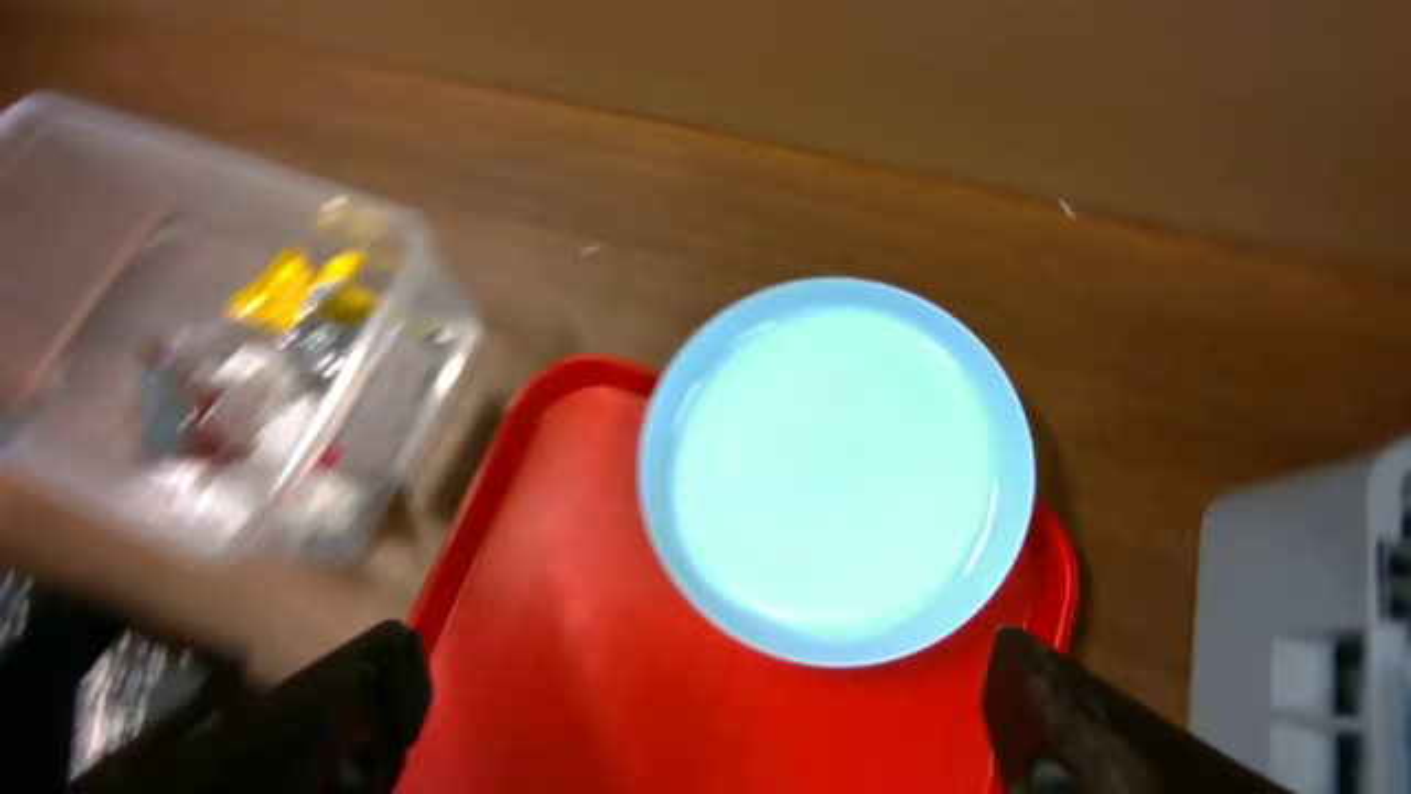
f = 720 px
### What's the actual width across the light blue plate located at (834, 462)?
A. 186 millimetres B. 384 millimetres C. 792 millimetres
A

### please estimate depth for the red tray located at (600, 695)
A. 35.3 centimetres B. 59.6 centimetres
A

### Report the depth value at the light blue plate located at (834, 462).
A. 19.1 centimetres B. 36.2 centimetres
B

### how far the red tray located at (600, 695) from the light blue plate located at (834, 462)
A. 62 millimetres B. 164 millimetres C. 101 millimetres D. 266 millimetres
B

